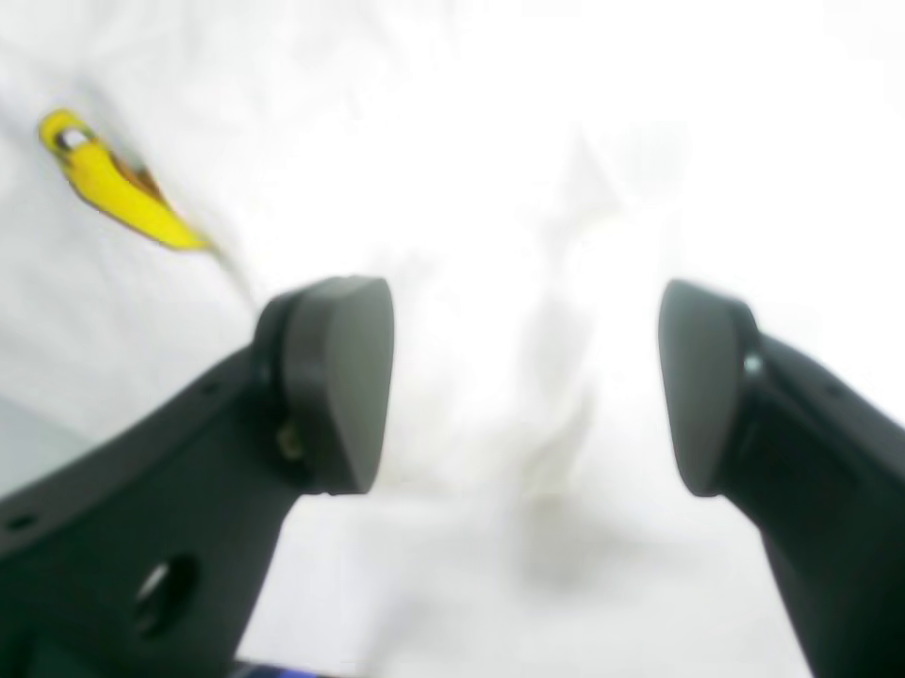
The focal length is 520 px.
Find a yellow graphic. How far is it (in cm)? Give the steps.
Position in the image: (111, 185)
Endpoints: (103, 213), (139, 168)
Span in pixels = √((139 - 103)² + (213 - 168)²) = 58 px
Real span ≈ 2.2 cm
Depth = focal length × real span / span in pixels = 520 × 2.2 / 58 = 19.7 cm
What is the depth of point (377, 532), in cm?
19.9
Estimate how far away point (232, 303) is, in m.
0.20
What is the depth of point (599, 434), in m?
0.19
